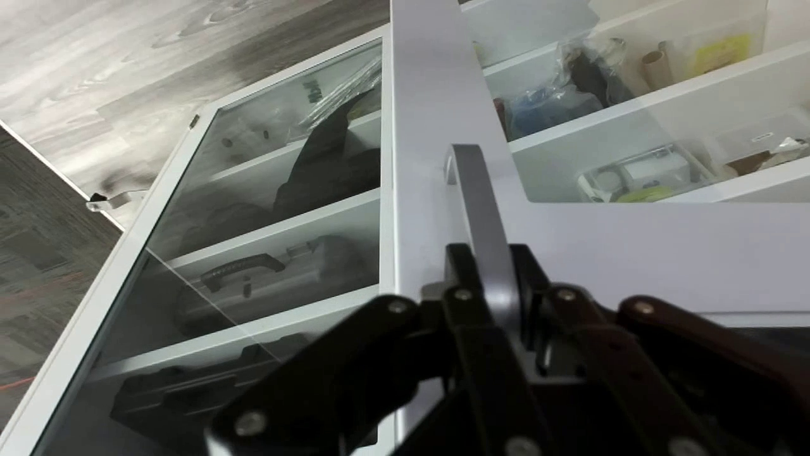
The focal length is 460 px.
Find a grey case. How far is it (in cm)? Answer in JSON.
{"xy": [260, 285], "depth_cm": 76.6}
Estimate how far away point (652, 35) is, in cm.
85.3
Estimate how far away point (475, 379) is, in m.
0.087
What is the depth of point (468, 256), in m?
0.155
